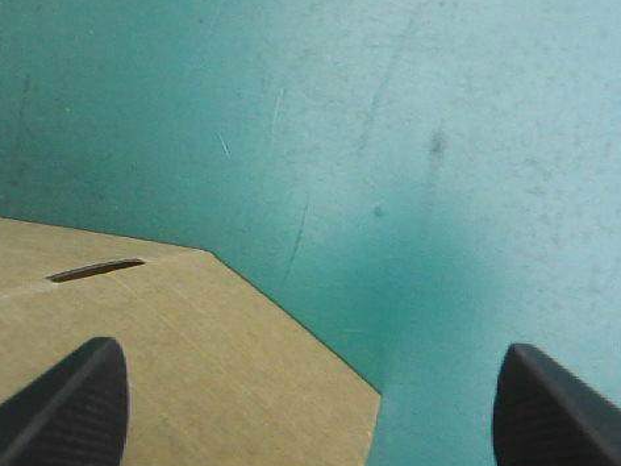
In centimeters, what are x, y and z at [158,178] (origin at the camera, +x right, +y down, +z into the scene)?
(-7.0, -2.5, 29.7)

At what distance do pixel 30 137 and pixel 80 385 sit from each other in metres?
0.237

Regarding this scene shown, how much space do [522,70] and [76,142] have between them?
0.659 ft

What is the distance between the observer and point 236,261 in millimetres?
293

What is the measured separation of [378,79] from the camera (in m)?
0.279

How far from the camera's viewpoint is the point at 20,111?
305mm

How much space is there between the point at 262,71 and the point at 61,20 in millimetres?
99

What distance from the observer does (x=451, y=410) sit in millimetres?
282

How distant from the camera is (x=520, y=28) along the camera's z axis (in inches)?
10.60

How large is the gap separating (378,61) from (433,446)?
0.550 feet

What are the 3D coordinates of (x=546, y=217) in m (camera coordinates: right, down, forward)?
(0.098, -0.006, 0.272)

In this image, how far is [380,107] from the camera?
0.917ft

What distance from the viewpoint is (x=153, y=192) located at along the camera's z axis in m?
0.297

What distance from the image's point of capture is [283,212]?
11.36 inches

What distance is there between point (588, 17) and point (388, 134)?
3.63 inches

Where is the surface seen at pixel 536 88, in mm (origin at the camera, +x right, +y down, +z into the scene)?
(93, -60, 270)

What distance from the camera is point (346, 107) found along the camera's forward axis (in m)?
0.282

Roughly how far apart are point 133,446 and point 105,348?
0.032 metres
